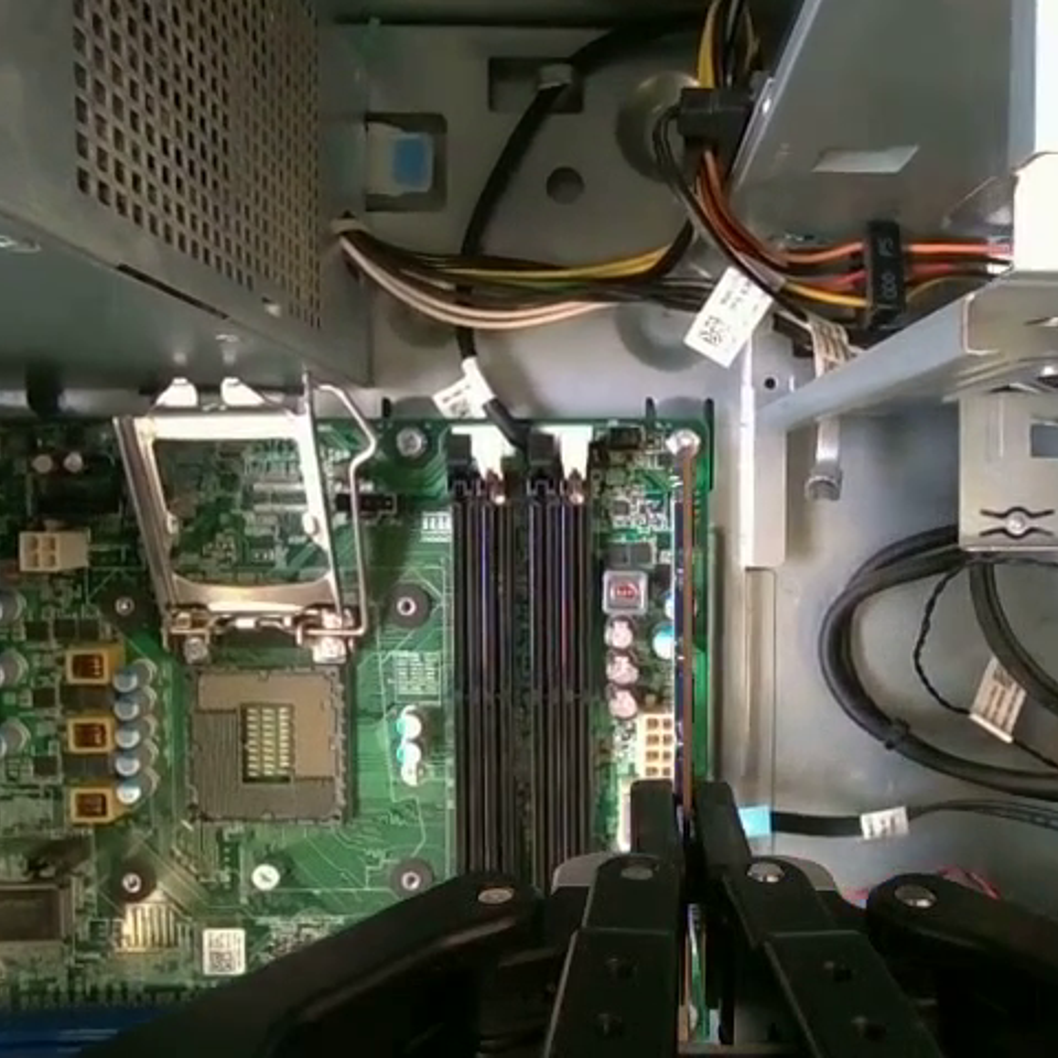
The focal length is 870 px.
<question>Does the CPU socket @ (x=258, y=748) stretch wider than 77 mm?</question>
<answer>No</answer>
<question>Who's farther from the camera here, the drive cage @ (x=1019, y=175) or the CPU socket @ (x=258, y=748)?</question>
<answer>The CPU socket</answer>
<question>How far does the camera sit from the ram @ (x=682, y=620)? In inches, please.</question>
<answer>9.0 in</answer>
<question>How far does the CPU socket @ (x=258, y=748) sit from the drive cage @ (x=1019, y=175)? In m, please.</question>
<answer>0.220 m</answer>
